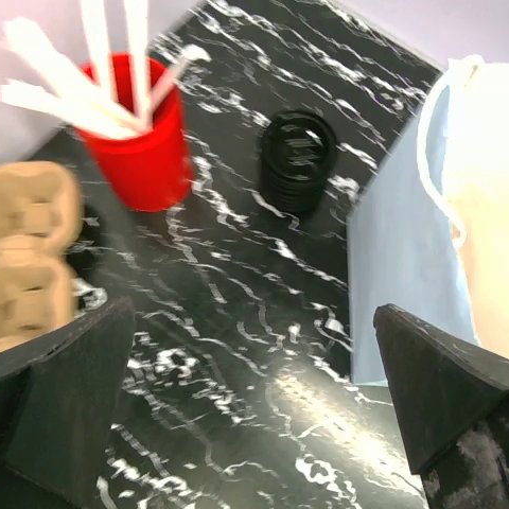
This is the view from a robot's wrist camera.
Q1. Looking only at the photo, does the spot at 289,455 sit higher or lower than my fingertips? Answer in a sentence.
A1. The spot at 289,455 is lower in the photo.

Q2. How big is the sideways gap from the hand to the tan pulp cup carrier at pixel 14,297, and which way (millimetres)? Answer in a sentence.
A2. Relative to the jaws, the side-to-side position of the tan pulp cup carrier at pixel 14,297 is 274 millimetres to the left.

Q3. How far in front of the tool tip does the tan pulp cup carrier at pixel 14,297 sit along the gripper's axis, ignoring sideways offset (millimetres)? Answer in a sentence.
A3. The remaining forward travel before the fingers are even with the tan pulp cup carrier at pixel 14,297 is 178 millimetres.

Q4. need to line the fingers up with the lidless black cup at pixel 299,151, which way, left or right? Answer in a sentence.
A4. Measured against the claw, the lidless black cup at pixel 299,151 lies right.

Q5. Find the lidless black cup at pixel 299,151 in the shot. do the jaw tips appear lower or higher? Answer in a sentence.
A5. The jaw tips are lower in the shot.

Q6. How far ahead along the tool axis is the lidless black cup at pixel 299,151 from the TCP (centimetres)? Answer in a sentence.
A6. The forward distance from the fingertips along the gripper's pointing direction to the lidless black cup at pixel 299,151 is 32.5 centimetres.

